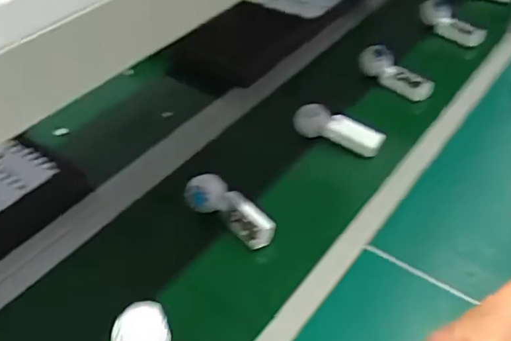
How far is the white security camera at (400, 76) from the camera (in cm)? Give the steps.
Edges: (363, 50), (427, 98)
Actual size ~ 18.1 cm
Size in the image = sqrt((427 - 363)**2 + (98 - 50)**2) = 80 px
Focal length ~ 460 px
Depth = focal length * actual size / size in the image = 460 * 18.1 / 80 = 104.1 cm
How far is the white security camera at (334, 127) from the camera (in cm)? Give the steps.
Edges: (295, 112), (378, 151)
Actual size ~ 18.1 cm
Size in the image = sqrt((378 - 295)**2 + (151 - 112)**2) = 92 px
Depth = focal length * actual size / size in the image = 460 * 18.1 / 92 = 90.5 cm
